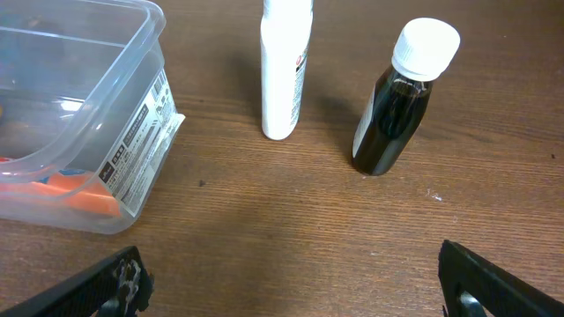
Question: i need the depth for the white bottle at 283,111
Answer: 219 mm

Question: Quick check: width of the white cap at 427,43?
Answer: 30 mm

